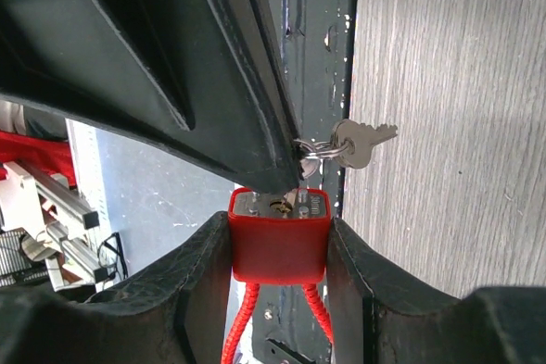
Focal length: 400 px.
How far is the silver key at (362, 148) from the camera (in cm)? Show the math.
True span ≈ 1.3 cm
Edge pixels: (360, 168), (366, 125)
Span in pixels = √((366 − 360)² + (168 − 125)²) = 43 px
Depth = focal length × true span ÷ span in pixels = 400 × 1.3 ÷ 43 = 12.1 cm
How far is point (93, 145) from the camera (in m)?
0.64
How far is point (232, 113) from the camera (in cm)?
10.0
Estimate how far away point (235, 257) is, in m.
0.13
